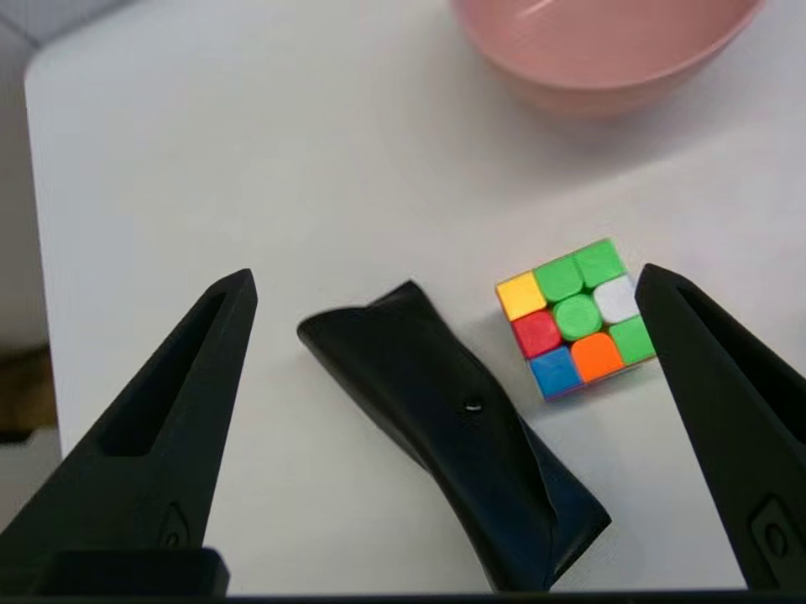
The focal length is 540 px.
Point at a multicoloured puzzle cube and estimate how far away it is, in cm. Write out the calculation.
Location: (568, 307)
Endpoints: (552, 260), (602, 377)
Apparent size = √((602 − 552)² + (377 − 260)²) = 127 px
True size ≈ 5.5 cm
Depth = focal length × true size ÷ apparent size = 540 × 5.5 ÷ 127 = 23.4 cm
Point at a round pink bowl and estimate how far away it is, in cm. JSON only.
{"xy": [591, 55], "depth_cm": 31.1}
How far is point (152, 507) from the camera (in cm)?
7.2
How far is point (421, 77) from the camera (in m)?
0.34
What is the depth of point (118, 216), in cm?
37.8
